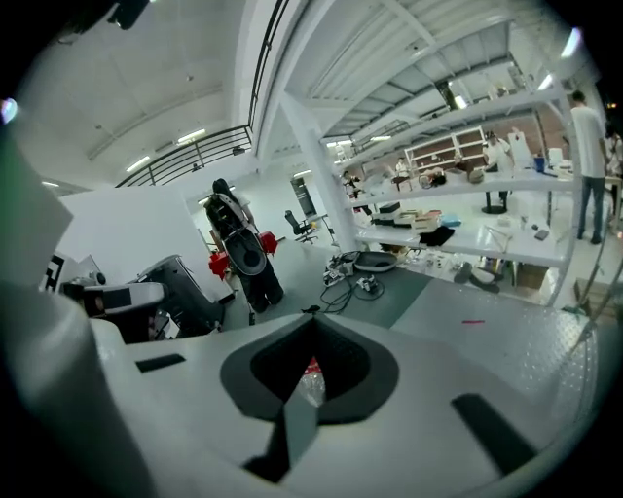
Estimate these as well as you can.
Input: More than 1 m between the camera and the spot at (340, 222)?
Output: yes
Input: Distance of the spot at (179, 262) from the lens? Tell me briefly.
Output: Around 1.46 m.
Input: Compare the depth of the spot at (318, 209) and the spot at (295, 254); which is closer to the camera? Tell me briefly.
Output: the spot at (295, 254)
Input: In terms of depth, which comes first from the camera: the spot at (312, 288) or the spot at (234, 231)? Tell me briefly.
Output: The spot at (234, 231), it seems.
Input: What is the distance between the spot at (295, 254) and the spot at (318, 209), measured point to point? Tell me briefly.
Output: About 4.72 m.
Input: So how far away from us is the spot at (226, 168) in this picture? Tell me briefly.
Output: Roughly 3.38 m from the viewpoint.
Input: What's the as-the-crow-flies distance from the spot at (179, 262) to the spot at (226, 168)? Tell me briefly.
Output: ~3.05 m
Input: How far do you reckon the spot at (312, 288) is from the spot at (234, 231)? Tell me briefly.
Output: Roughly 1.06 m in a straight line.
